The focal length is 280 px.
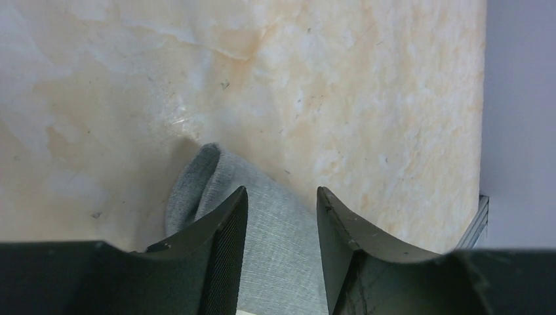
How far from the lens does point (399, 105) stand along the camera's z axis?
1.093 ft

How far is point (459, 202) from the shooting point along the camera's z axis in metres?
0.544

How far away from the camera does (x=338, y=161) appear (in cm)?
26.8

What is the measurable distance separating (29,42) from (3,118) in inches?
1.29

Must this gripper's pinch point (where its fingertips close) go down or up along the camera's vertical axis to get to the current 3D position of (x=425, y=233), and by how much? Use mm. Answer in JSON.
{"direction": "down", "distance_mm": 102}

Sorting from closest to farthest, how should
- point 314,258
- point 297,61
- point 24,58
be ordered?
1. point 24,58
2. point 297,61
3. point 314,258

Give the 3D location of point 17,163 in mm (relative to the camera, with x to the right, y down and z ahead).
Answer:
(-112, 3, 118)

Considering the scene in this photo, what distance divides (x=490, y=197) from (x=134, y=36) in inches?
32.23

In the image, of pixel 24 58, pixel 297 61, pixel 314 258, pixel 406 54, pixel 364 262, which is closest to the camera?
pixel 364 262

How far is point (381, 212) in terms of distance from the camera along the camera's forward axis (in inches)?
13.38

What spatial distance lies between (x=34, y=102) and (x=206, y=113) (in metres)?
0.080

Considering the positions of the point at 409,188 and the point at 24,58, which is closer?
the point at 24,58

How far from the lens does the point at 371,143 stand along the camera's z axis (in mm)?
303

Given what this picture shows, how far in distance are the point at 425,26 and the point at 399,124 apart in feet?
0.424

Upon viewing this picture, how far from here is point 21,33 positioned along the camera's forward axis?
0.114 m

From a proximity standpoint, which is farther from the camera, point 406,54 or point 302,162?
point 406,54

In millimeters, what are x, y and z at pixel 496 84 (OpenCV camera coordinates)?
(439, -149, 575)

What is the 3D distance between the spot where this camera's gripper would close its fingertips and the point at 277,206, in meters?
0.061

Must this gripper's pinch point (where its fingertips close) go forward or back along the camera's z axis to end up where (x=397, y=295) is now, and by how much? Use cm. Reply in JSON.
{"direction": "back", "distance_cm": 9.8}

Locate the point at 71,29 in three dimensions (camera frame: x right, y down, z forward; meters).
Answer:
(-0.093, -0.056, 0.124)

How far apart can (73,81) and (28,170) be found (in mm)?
43

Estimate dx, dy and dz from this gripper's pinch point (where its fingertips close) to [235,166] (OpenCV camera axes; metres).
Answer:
(-0.030, -0.014, 0.030)

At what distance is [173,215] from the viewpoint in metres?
0.163

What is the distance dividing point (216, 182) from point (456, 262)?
0.150 metres

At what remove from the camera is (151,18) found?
0.144 meters

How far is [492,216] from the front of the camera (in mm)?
709

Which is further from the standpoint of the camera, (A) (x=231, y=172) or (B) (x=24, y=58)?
(A) (x=231, y=172)
